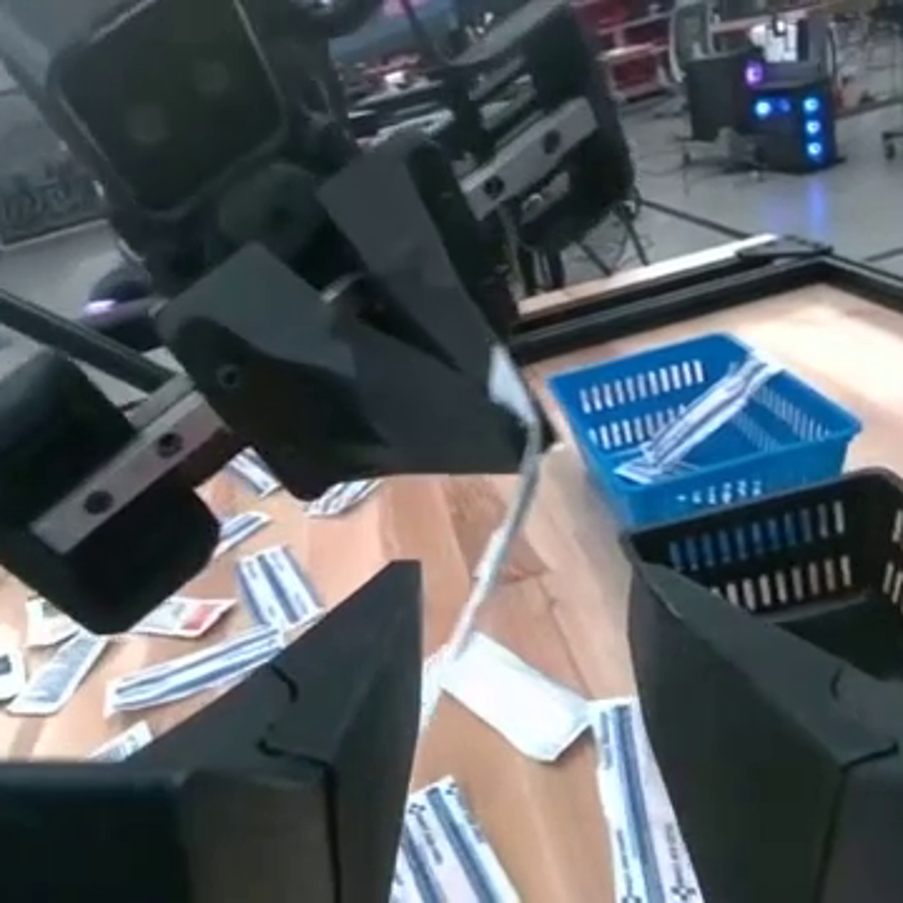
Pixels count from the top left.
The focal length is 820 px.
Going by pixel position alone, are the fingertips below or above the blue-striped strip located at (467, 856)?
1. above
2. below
1.
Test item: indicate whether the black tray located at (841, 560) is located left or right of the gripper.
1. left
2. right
2.
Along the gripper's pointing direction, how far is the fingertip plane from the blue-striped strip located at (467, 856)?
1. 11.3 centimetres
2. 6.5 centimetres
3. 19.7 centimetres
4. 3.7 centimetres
1.
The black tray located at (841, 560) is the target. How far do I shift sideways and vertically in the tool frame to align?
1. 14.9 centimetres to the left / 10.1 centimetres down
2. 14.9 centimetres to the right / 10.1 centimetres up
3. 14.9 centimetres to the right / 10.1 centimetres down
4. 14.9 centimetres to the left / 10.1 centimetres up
3.
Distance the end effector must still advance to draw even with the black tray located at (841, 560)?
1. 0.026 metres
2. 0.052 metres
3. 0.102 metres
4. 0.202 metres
4.
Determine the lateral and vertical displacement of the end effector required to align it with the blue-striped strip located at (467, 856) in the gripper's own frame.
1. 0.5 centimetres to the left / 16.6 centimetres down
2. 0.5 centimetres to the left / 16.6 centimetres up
1.
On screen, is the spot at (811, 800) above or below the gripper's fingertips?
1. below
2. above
1.
